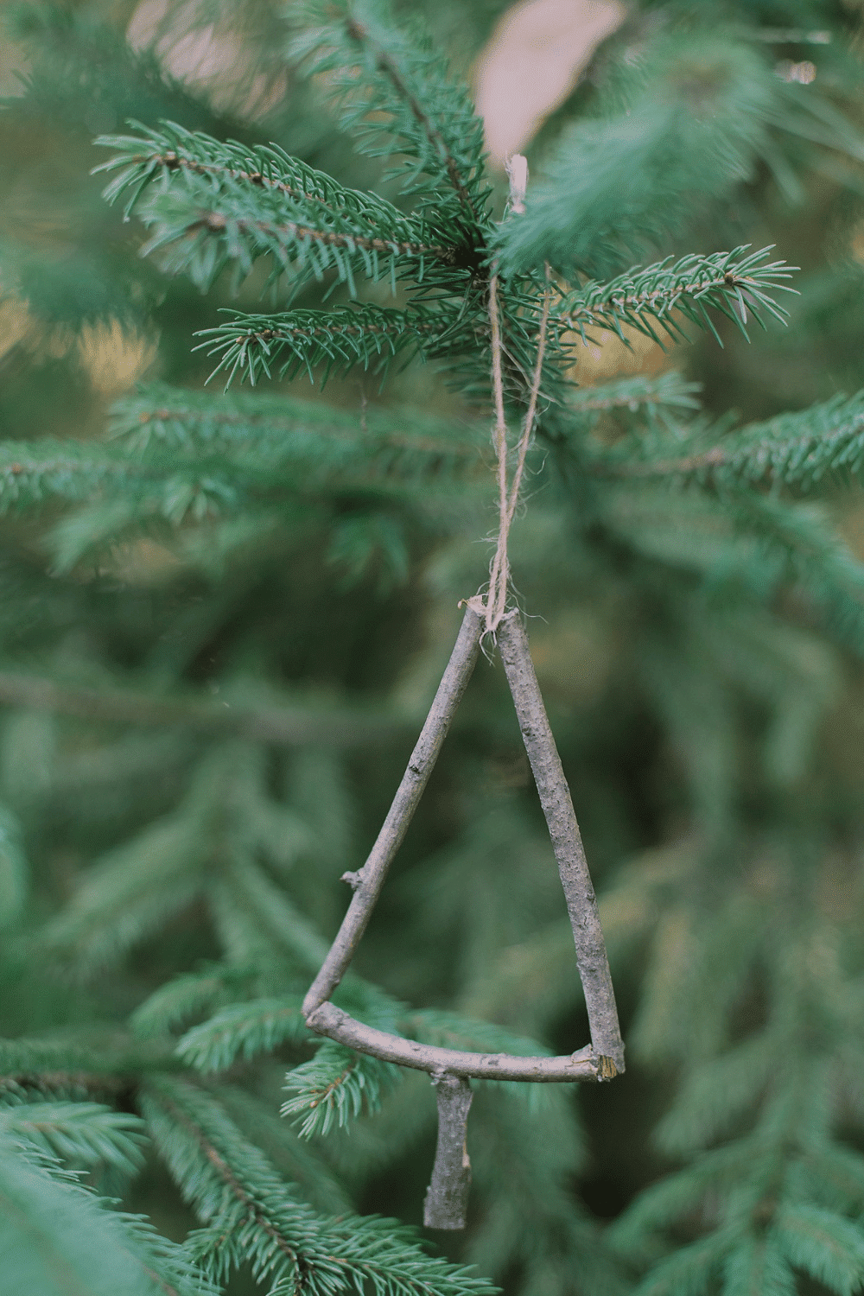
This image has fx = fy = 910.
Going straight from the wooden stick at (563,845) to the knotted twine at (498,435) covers 10.9cm.
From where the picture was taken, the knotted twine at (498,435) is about 23.7cm away.
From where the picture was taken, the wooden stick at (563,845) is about 23.8cm away.
